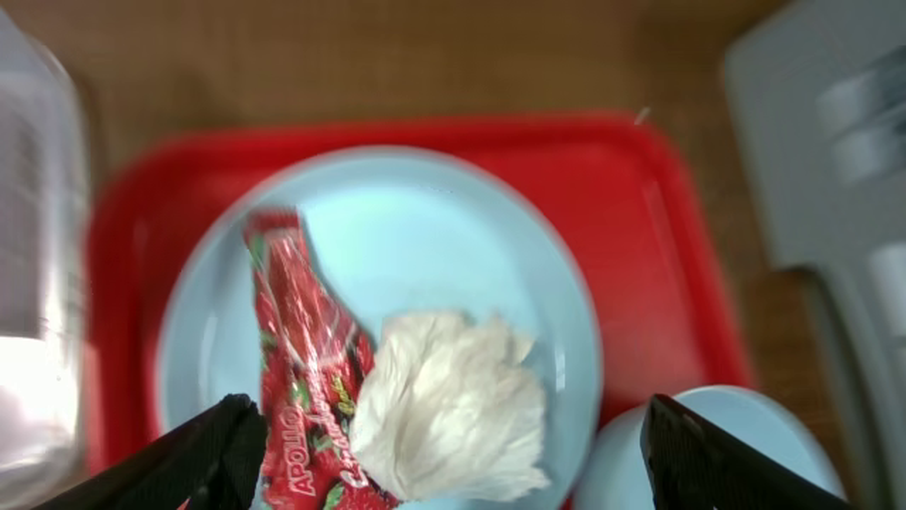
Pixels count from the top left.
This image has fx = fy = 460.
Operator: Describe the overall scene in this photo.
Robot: A light blue plate sits on a red tray on a brown wooden-looking surface, holding a red printed wrapper and a crumpled white tissue or paper. Two black gripper fingers reach in from the bottom edge, with part of a light blue round object at the lower right. A clear, shiny container is partly visible on the left, and a blurry grey object is on the right.
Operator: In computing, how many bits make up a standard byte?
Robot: A standard byte is made up of eight bits.
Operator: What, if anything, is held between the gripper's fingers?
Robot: Nothing; the fingers are open
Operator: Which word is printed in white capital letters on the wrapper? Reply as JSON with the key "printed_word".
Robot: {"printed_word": "APOLLO"}
Operator: Forward gap along the tool axis between gripper tips and the pale blue plate at <426, 213>? Round it.
Robot: 14 cm.
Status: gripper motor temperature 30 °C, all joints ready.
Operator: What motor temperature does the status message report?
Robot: 30 °C
